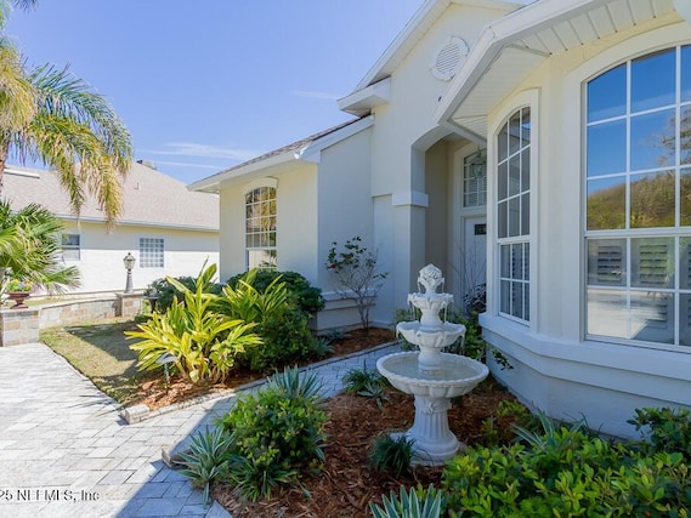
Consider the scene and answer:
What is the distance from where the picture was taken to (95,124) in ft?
33.8

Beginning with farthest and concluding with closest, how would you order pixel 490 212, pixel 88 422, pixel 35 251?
pixel 35 251, pixel 490 212, pixel 88 422

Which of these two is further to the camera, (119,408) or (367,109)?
(367,109)

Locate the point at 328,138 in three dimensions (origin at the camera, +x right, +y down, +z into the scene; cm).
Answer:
(-38, -279, 834)

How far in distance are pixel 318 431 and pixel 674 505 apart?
2401 mm

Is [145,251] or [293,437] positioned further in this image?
[145,251]

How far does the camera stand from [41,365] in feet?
22.5

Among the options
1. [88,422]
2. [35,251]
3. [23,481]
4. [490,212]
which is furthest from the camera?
[35,251]

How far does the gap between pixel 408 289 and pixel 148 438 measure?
19.9 feet

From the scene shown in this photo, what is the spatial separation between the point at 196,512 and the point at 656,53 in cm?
540

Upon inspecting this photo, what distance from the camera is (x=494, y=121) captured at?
16.7 feet

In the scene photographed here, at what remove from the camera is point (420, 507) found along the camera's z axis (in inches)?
87.4

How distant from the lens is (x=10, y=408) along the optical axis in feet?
16.1

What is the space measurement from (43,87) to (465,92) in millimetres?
10997

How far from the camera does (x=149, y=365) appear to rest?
521cm

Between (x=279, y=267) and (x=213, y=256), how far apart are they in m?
11.6

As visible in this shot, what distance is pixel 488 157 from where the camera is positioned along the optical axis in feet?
17.6

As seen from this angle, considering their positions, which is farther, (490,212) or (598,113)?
(490,212)

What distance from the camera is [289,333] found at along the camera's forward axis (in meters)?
6.20

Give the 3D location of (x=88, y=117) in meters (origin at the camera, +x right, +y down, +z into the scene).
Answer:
(-7.12, -3.95, 10.20)

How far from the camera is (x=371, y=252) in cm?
914

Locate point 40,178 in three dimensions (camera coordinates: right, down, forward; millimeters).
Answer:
(-14135, -3732, 17168)

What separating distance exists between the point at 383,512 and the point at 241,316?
431 cm
